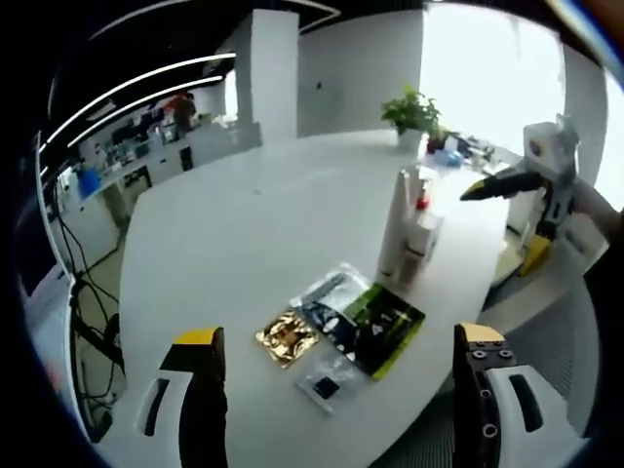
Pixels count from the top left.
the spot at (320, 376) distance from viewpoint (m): 0.20
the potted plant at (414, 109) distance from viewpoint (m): 0.85
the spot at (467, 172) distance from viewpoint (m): 0.80
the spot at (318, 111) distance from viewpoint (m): 2.65
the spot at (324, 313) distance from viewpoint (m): 0.27
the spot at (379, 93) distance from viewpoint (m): 2.09
